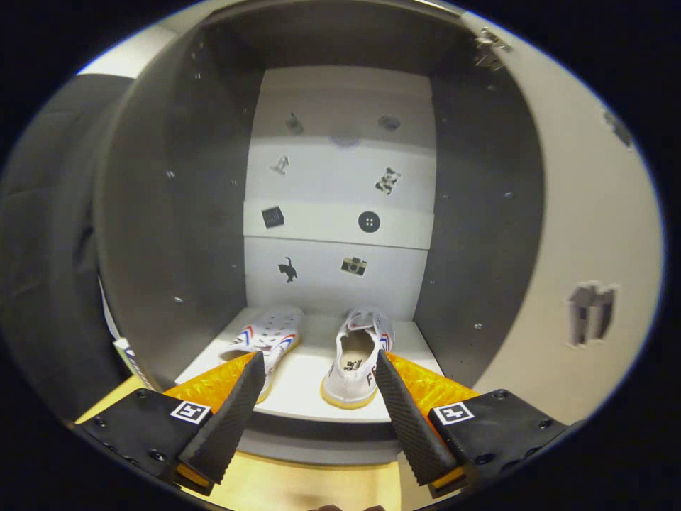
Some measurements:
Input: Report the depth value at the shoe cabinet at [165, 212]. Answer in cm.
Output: About 19 cm.
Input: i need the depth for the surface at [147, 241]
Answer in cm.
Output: About 17 cm.
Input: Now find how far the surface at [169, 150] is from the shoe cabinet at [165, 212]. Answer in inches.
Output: About 3 in.
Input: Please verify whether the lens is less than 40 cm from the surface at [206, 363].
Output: Yes.
